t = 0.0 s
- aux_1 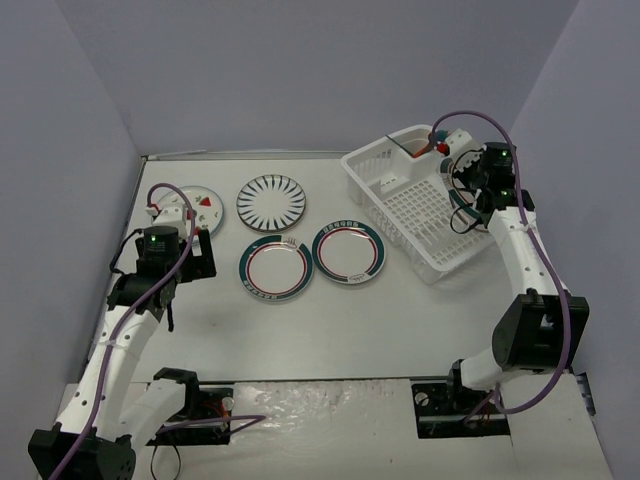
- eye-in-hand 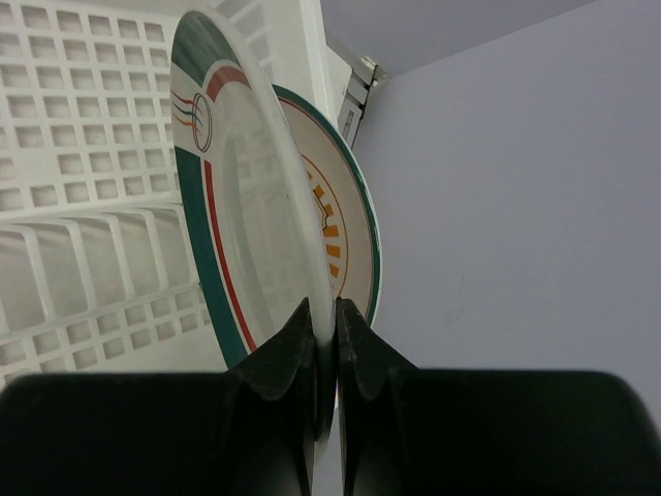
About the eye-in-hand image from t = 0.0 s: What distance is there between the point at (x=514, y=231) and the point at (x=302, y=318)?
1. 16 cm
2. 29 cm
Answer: 2. 29 cm
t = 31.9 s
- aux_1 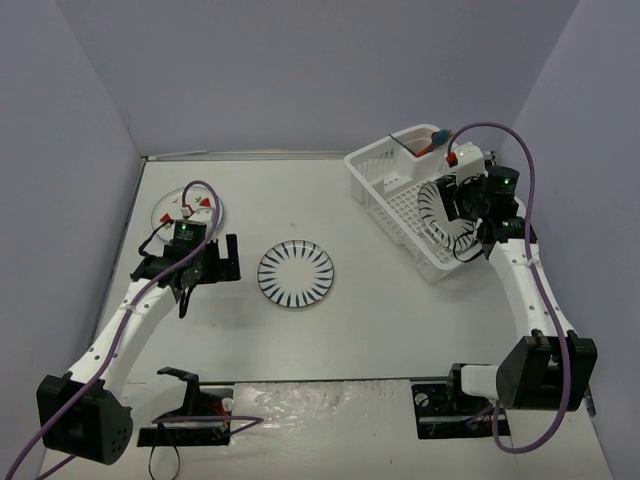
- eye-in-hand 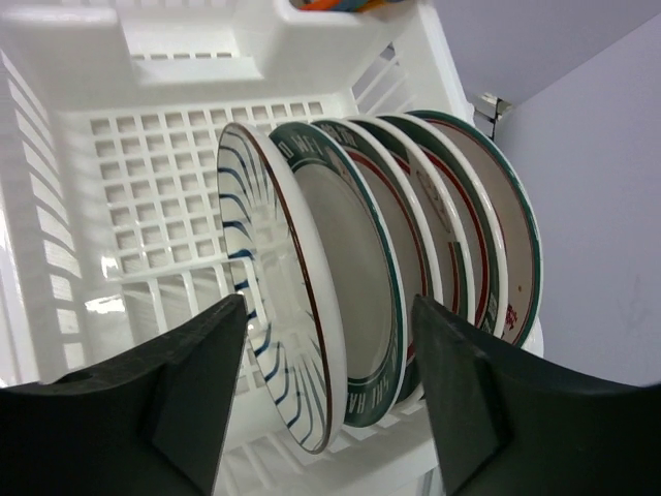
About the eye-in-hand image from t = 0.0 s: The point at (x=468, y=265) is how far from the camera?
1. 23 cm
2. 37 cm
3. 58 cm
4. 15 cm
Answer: 2. 37 cm
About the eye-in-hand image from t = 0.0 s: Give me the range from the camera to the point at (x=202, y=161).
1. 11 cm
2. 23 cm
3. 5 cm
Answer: 2. 23 cm
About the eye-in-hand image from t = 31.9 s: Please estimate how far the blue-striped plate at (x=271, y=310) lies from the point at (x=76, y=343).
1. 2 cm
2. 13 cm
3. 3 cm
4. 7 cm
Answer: 2. 13 cm
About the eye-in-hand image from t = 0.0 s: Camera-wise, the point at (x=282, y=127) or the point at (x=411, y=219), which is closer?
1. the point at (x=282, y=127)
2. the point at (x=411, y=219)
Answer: 1. the point at (x=282, y=127)
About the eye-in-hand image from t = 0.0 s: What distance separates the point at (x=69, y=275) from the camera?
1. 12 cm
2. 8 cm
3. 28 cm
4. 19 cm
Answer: 3. 28 cm
